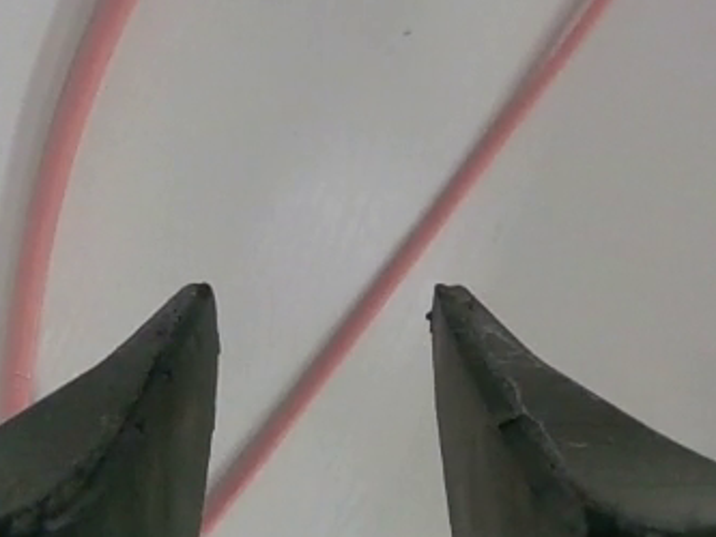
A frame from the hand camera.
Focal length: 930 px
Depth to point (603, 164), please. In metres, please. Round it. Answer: ~0.28 m.
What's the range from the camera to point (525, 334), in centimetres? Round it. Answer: ~29 cm.
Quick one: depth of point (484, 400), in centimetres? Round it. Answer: ~10 cm.
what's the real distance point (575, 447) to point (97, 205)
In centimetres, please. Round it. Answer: ~16 cm.
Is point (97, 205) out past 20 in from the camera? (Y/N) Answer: N.
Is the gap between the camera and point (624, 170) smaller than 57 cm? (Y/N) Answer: Y.
